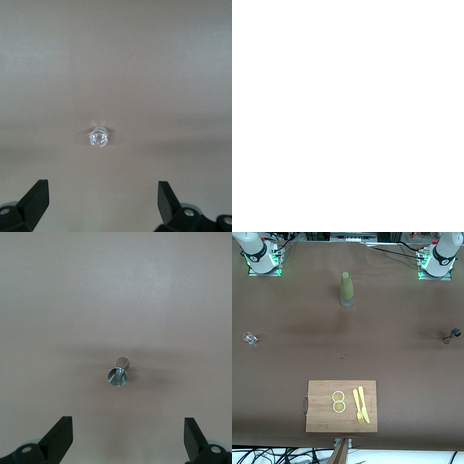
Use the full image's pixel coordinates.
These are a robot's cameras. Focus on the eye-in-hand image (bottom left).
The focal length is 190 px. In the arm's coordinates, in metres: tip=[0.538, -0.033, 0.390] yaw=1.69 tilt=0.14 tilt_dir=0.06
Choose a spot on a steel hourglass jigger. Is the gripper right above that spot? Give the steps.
Steel hourglass jigger: pixel (119, 373)
Where the gripper would land: (139, 339)
Gap right in the image ≈ -0.047 m
Gap up in the image ≈ -0.066 m
Image right, in the arm's axes = (cos(yaw), sin(yaw)) = (cos(1.69), sin(1.69)) = (-0.119, 0.993)
Image up, in the arm's axes = (-sin(yaw), cos(yaw)) = (-0.993, -0.119)
Move = gap right × image right + gap up × image up = -0.047 × (-0.119, 0.993) + (-0.066) × (-0.993, -0.119) = (0.071, -0.039) m
Goal = tip + move = (0.538, -0.033) + (0.071, -0.039) = (0.609, -0.072) m
Length of the move = √(0.071² + (-0.039)²) = 0.081 m
Lined up (within 0.02 m)? 0.081 ≥ 0.02, so no
